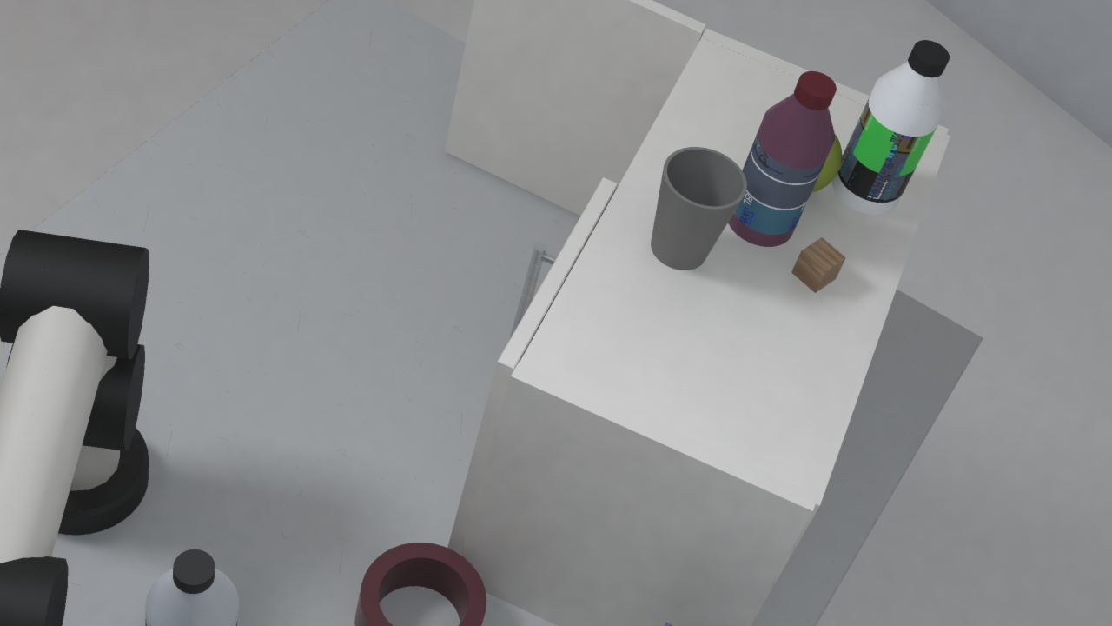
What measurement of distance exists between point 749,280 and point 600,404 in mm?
191

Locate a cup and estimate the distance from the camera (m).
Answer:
(689, 221), 1.244 m

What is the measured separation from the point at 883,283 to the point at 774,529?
253 millimetres

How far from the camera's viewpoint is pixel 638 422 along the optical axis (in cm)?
118.9

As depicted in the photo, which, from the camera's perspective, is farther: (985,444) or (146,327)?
(985,444)

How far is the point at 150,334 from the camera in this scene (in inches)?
59.77

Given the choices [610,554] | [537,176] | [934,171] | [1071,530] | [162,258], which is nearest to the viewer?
[610,554]

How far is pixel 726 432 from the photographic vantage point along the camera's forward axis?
47.23 inches

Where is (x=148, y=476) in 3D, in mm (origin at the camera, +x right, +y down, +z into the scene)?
(-356, 142, 1404)

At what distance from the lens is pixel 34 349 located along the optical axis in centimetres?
118.4

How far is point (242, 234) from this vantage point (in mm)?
1619

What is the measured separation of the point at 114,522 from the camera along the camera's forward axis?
1.374 meters

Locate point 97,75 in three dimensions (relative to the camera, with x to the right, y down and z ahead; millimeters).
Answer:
(-797, -413, 2800)

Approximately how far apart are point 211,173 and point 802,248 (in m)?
0.654

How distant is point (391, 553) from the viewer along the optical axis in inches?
53.60

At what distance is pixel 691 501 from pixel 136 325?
1.479 feet

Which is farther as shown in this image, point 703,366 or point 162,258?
point 162,258

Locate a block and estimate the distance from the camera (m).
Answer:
(818, 264), 1.293 m

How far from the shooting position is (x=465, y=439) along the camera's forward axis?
4.956 ft
